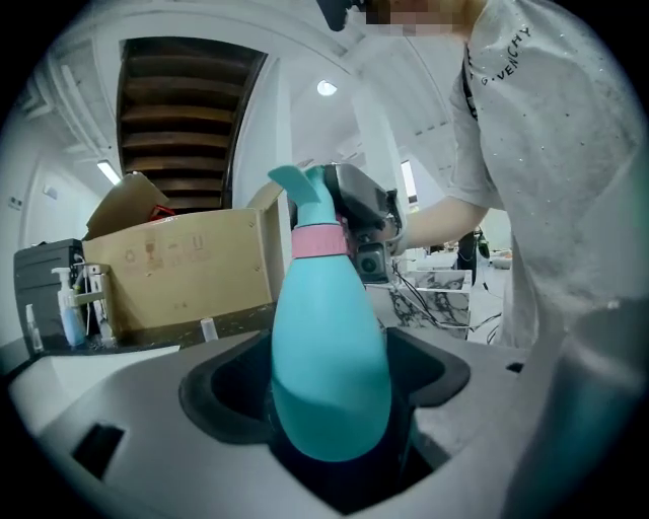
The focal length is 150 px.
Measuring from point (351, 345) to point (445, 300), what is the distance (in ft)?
1.848

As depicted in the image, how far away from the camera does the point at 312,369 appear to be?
0.198 ft

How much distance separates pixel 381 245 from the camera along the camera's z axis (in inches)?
6.74

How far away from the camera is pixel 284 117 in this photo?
0.717 meters

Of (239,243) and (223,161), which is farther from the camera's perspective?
(223,161)

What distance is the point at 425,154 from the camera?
8.336 ft

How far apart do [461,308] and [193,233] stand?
799mm

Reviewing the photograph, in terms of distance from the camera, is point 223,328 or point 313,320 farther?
point 223,328

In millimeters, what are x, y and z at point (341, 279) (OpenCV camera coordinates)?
(7, 10, 71)

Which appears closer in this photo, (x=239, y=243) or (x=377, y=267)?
(x=377, y=267)

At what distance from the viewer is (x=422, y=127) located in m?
1.872

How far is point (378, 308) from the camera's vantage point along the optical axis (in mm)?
692

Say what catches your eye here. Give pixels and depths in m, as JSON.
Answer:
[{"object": "teal spray bottle", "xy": [327, 324], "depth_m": 0.063}]

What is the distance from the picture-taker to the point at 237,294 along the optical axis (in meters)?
0.377

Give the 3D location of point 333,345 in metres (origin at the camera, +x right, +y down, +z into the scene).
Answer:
(0.003, 0.038, 0.060)

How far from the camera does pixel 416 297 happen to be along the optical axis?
0.545 metres

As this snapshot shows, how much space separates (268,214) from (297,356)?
33.28 inches

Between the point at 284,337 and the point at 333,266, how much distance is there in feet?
0.138
